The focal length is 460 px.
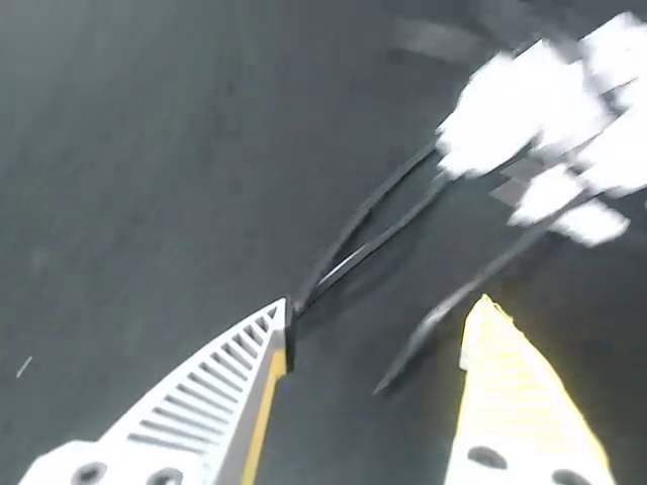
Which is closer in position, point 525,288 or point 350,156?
point 525,288

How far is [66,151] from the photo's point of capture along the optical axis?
24.6 cm

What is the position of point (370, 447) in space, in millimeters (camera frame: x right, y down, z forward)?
(23, 82, 180)

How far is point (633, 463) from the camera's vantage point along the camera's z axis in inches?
6.78

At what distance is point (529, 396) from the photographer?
8.8 centimetres

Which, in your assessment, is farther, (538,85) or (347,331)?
(538,85)

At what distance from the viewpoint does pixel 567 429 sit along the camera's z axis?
79 millimetres

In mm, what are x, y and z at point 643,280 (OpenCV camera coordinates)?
(143, 19, 199)

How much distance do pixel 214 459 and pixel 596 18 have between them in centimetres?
30.0

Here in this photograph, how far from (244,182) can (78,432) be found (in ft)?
0.43

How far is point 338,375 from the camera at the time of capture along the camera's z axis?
191mm

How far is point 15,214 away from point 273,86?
14.8 cm

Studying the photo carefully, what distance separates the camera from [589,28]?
0.842ft

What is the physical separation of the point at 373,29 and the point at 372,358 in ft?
0.61

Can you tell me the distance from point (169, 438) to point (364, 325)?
0.13m

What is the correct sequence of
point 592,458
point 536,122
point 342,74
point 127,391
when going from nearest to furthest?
point 592,458
point 127,391
point 536,122
point 342,74

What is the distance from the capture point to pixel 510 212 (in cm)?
21.5

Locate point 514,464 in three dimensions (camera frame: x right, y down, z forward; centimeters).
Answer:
(3.1, 3.5, 7.2)

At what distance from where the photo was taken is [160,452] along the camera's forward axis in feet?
0.25

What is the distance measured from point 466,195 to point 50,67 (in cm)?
24.7

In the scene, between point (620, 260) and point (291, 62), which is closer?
point (620, 260)

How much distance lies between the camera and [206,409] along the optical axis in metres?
0.09

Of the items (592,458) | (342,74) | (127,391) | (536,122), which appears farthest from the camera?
(342,74)
